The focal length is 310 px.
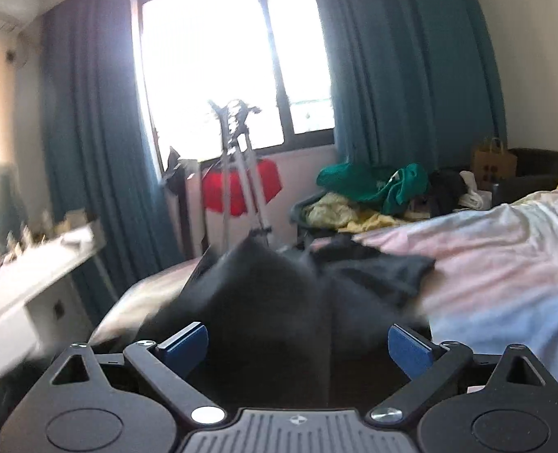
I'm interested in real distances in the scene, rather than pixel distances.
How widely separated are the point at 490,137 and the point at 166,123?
2.236m

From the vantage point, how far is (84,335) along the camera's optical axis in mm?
1688

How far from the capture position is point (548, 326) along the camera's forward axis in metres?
0.230

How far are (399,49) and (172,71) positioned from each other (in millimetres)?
1490

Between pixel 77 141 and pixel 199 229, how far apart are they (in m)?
1.264

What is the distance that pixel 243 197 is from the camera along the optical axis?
1380 millimetres

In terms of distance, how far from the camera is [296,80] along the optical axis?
6.155 ft

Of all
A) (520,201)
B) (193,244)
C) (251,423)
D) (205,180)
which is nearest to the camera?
(251,423)

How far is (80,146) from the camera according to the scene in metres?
1.670

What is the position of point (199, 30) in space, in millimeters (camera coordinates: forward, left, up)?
(1771, 577, 1380)

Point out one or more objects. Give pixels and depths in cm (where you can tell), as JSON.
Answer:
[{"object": "dark grey garment", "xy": [280, 296]}, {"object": "bed", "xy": [521, 263], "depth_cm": 39.7}, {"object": "red cloth", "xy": [239, 191], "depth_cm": 137.8}]

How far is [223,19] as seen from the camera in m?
1.765

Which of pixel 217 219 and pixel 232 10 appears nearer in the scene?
pixel 217 219

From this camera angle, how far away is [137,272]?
1799 millimetres

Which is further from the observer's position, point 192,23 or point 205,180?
point 192,23

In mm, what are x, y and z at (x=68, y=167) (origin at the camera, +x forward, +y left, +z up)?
(1678, 1421, 432)

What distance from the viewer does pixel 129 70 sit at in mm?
1599

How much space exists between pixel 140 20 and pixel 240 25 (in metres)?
0.757
